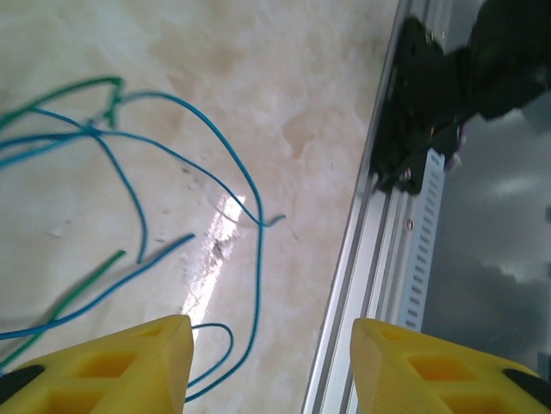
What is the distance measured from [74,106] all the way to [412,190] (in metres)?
0.299

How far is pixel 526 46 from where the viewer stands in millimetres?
234

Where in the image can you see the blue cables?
(251, 183)

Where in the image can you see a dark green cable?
(87, 280)

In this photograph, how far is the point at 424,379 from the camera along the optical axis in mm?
61

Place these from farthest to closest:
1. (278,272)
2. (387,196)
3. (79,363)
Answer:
(387,196), (278,272), (79,363)

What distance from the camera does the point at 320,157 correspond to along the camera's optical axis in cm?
28.3

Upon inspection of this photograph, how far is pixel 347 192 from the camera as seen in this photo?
297mm

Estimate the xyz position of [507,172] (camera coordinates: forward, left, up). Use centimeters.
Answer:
(49.3, -35.0, 5.4)

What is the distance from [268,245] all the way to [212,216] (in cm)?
4.8

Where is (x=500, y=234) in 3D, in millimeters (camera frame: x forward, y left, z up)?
(462, -318, -33)

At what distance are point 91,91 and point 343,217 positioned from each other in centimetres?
20.7

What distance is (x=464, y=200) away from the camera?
416 mm

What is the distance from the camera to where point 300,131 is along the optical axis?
27.4 centimetres

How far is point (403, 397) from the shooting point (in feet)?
0.198

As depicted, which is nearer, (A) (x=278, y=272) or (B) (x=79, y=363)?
(B) (x=79, y=363)

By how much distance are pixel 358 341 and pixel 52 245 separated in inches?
6.27

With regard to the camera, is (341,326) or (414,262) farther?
(414,262)

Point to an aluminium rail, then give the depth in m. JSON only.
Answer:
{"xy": [370, 276], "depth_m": 0.300}

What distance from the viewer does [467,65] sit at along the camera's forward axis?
0.952 feet
